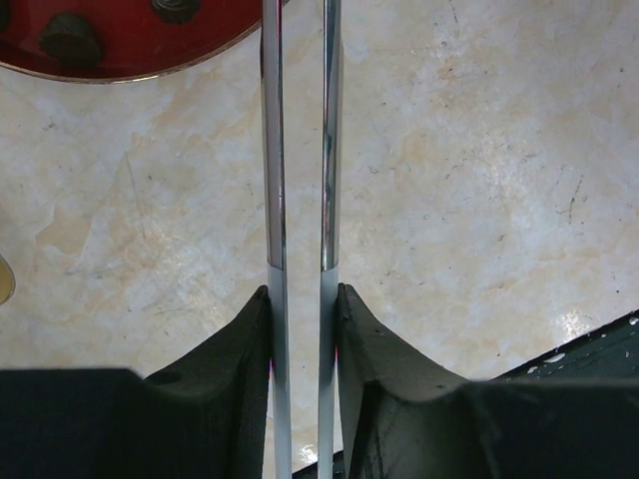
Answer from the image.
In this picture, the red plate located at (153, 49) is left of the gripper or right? left
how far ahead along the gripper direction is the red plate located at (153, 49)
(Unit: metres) 0.162
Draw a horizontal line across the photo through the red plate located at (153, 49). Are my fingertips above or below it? below
